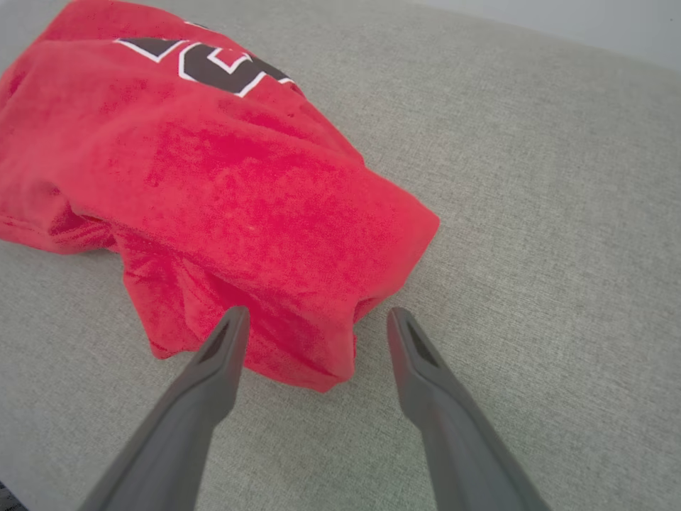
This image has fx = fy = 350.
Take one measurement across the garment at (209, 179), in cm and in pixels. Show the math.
True span ~ 13.3 cm
Edge pixels: (129, 291), (285, 74)
Span in pixels = sqrt((285 - 129)**2 + (291 - 74)**2) = 267 px
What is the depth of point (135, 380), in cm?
19.0
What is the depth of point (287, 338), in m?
0.144
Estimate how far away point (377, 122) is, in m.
0.237
